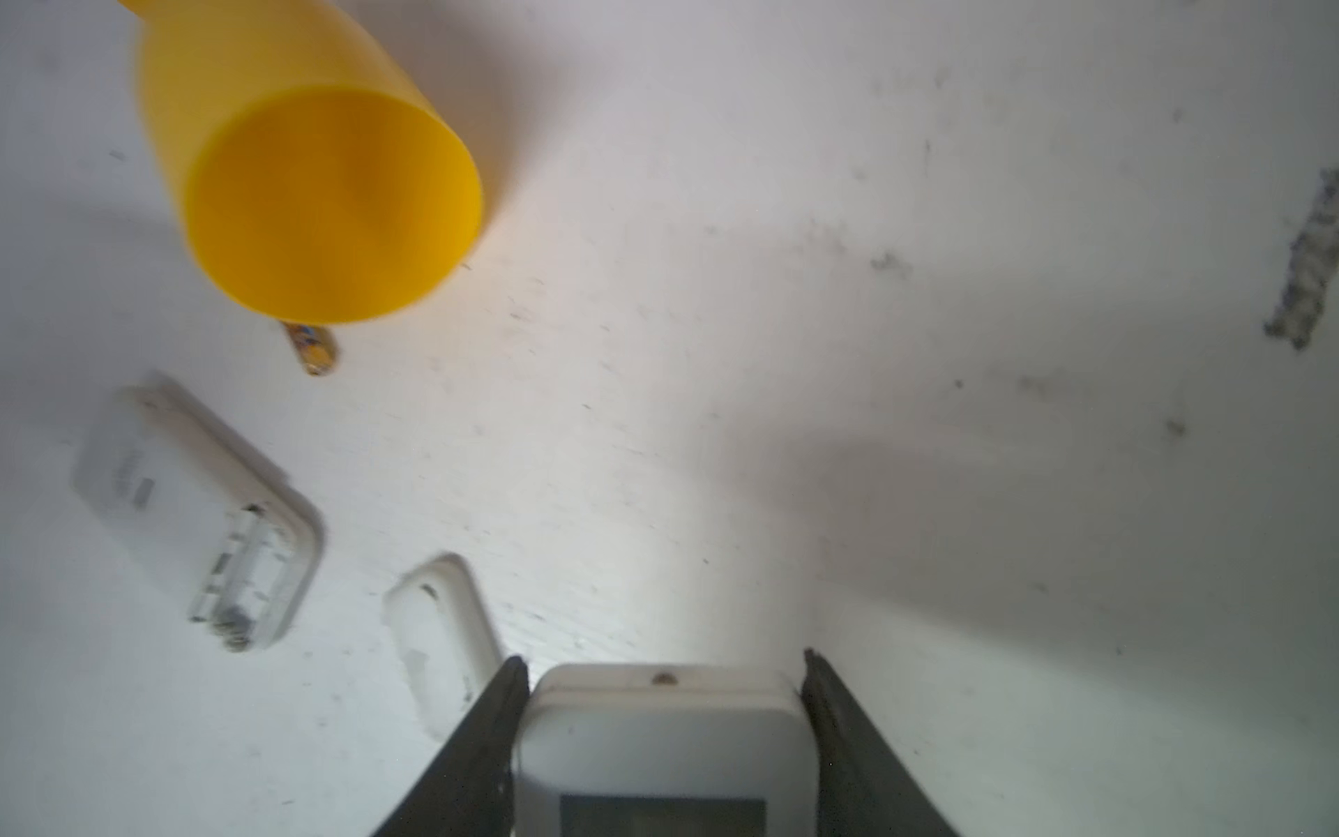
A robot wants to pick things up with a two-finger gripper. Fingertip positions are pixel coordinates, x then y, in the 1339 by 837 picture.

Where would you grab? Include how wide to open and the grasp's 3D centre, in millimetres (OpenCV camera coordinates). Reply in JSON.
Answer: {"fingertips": [[397, 528], [495, 762]], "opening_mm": 87, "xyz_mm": [-82, 78, 173]}

